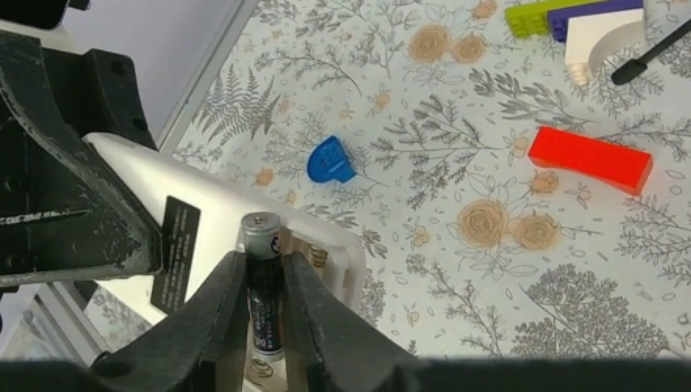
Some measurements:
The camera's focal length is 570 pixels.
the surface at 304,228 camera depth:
146 mm
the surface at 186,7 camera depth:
719 mm
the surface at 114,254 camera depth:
175 mm
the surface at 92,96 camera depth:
234 mm
